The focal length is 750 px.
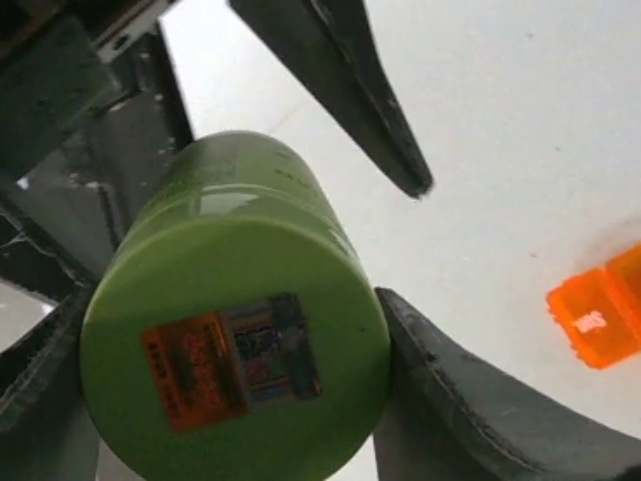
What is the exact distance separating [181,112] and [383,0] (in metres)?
0.141

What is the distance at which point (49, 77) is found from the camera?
0.171 m

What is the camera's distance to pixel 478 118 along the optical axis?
0.389 m

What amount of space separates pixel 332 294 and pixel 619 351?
263 millimetres

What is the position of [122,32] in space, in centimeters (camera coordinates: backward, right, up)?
(-19.1, -5.3, 5.5)

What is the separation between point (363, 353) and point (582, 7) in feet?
1.021

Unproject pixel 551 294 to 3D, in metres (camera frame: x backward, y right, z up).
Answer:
(-0.351, 0.103, -0.024)

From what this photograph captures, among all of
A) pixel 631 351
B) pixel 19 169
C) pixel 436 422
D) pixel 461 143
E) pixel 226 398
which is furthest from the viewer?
pixel 461 143

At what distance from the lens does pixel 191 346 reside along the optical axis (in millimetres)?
114

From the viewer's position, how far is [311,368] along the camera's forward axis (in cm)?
11.7

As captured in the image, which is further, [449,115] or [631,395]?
[449,115]

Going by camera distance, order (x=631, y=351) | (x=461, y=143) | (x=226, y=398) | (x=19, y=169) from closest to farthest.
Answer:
(x=226, y=398) → (x=19, y=169) → (x=631, y=351) → (x=461, y=143)

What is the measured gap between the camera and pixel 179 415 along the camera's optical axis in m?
0.118

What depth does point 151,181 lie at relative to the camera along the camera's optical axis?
45.9 cm

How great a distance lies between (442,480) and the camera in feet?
0.282

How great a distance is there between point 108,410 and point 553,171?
304 millimetres

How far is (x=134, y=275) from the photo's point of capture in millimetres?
111

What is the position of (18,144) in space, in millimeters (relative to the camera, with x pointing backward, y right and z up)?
(-182, -77, 24)

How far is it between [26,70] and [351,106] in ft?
0.258

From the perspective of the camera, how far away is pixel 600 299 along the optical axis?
34.4 centimetres

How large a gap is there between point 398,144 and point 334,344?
3.34 inches

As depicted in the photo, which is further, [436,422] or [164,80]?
[164,80]

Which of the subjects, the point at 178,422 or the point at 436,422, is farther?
the point at 178,422
